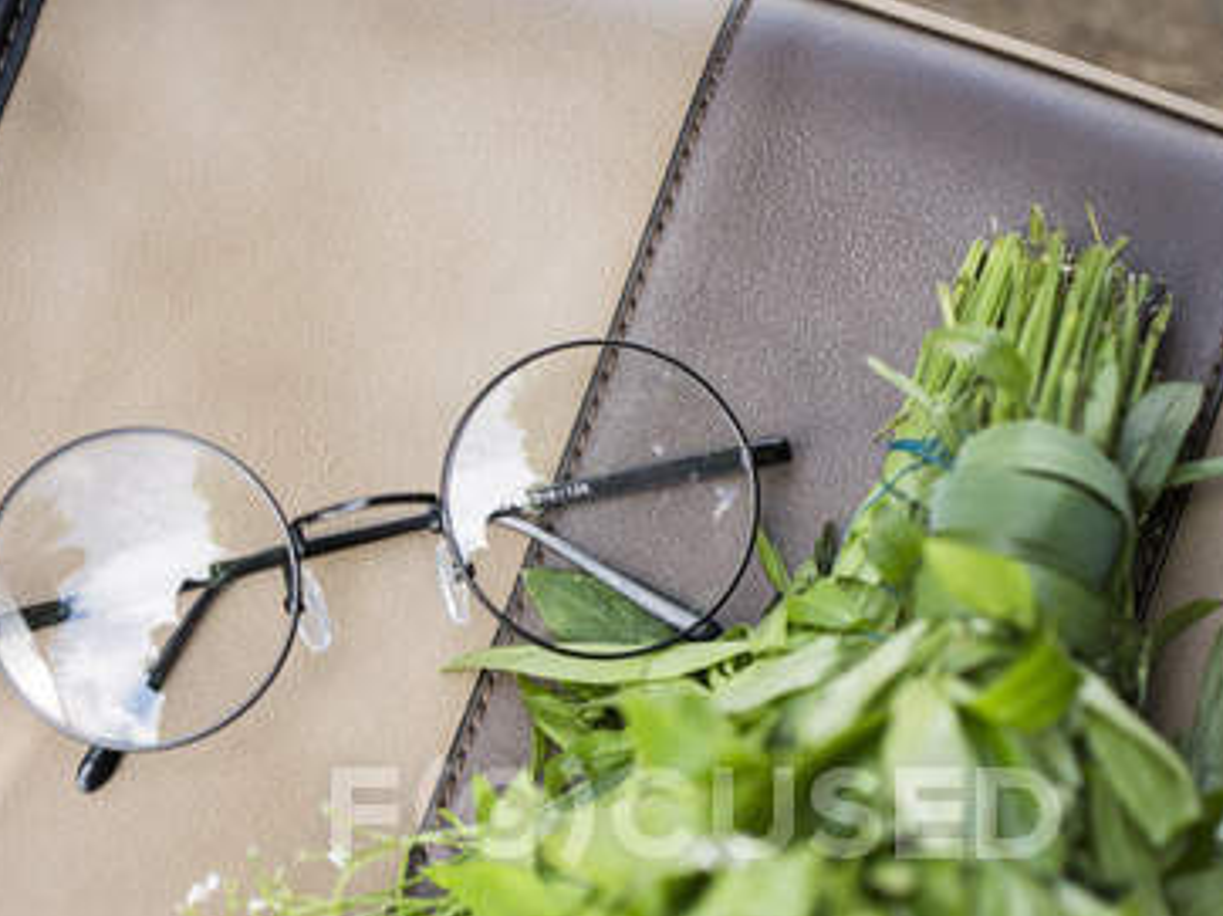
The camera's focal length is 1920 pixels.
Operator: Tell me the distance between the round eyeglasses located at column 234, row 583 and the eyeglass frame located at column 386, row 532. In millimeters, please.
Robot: I get 27 mm.
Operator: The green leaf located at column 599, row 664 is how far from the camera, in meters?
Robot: Its depth is about 0.280 m.
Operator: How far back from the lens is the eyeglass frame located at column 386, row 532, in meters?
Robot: It's 0.299 m away.
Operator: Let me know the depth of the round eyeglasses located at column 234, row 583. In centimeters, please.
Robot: Estimated at 30.4 cm.
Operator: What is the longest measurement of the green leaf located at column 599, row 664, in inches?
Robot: I'd say 1.7 in.
